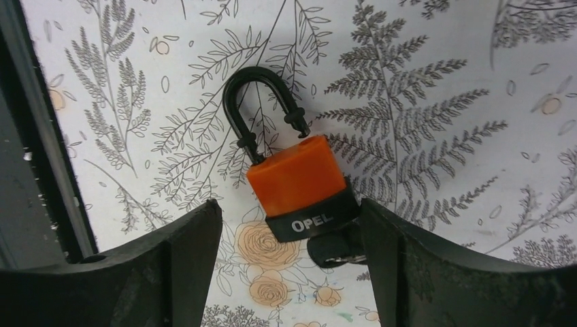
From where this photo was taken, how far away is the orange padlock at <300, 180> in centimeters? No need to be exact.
In camera coordinates, the orange padlock at <300, 180> has a depth of 13 cm.
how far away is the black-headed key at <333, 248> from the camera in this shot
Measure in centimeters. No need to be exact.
The depth of the black-headed key at <333, 248> is 15 cm.
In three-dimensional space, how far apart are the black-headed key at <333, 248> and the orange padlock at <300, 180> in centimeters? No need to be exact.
The distance separating the black-headed key at <333, 248> and the orange padlock at <300, 180> is roughly 5 cm.
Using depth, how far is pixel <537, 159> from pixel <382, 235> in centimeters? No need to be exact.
Pixel <537, 159> and pixel <382, 235> are 10 cm apart.
